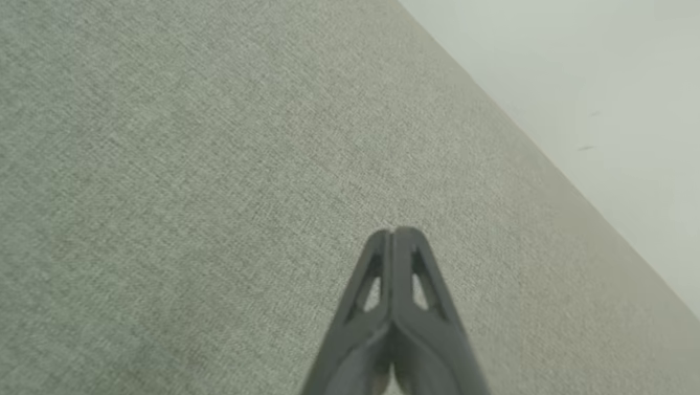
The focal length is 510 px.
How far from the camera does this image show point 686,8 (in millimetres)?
544

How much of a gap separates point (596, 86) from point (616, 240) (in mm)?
241

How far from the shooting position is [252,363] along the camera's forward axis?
6.66 inches

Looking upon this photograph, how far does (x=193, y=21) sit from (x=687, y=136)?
62.9cm

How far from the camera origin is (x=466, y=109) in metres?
0.39

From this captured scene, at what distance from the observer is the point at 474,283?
0.26 metres

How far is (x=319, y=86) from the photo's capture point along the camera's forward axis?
26.6 cm

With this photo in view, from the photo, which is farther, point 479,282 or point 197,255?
point 479,282

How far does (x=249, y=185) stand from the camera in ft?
0.67

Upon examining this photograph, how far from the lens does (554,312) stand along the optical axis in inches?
11.38

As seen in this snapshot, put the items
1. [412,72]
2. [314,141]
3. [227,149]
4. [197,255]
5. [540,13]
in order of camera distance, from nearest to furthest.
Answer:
[197,255]
[227,149]
[314,141]
[412,72]
[540,13]

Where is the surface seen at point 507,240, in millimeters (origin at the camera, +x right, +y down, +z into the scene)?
(97, 26, 300)

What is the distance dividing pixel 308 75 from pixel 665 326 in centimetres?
37.8

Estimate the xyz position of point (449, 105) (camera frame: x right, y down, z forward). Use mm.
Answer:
(73, -67, 366)

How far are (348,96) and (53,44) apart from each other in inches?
5.49

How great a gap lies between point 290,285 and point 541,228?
8.66 inches

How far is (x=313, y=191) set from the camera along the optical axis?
0.22 metres

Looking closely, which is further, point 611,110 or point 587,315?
point 611,110

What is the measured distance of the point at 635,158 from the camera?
0.64m

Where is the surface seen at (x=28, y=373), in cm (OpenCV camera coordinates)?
(-8.5, 4.7, 13.4)

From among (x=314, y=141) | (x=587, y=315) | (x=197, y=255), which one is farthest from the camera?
(x=587, y=315)

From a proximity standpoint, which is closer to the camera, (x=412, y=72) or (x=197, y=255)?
(x=197, y=255)
